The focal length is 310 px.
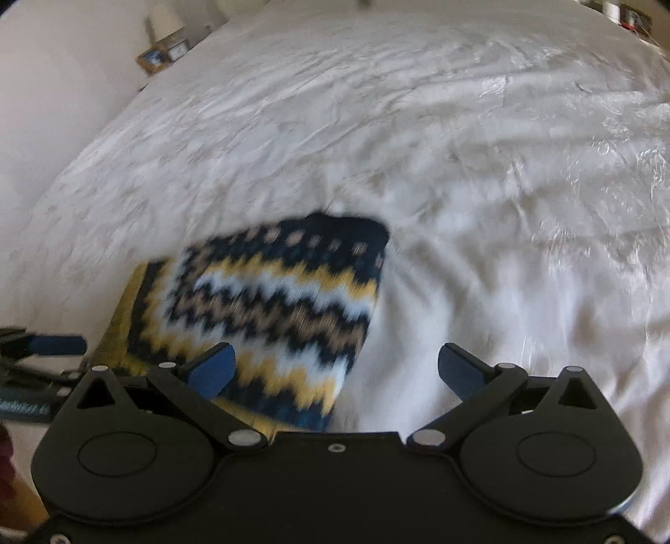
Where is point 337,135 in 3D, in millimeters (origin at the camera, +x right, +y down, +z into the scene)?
(-4, -177, 372)

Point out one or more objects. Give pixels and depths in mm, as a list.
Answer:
- stand (165, 48): 1199 mm
- white embroidered bed cover (503, 168): 273 mm
- sweater (273, 301): 209 mm

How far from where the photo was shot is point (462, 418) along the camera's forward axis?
0.201 feet

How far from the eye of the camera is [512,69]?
1.337ft

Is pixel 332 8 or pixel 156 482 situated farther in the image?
pixel 332 8

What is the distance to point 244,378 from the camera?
0.592 feet

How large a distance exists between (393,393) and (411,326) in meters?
0.05

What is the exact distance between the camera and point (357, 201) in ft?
0.95

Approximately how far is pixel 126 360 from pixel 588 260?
0.40m

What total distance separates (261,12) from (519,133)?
1540mm

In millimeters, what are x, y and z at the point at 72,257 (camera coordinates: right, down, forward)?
(-471, -28, 396)

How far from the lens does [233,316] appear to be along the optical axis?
21.0 centimetres

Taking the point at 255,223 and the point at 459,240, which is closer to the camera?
the point at 459,240

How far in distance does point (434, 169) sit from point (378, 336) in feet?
0.61

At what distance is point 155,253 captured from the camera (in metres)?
0.34

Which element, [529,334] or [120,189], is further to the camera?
[120,189]

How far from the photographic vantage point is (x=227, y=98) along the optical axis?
59.9cm

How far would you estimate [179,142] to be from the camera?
0.52 m
